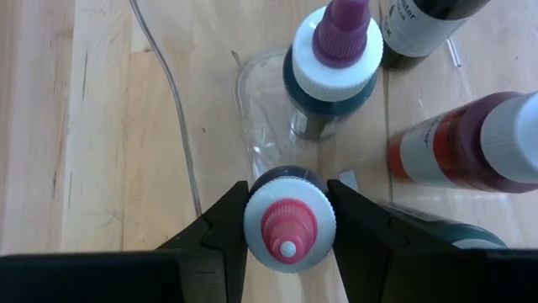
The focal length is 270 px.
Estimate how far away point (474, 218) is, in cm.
16.6
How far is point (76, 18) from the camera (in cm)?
20.4
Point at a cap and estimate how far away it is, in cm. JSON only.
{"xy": [508, 139], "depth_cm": 7.8}
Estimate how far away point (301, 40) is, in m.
0.083
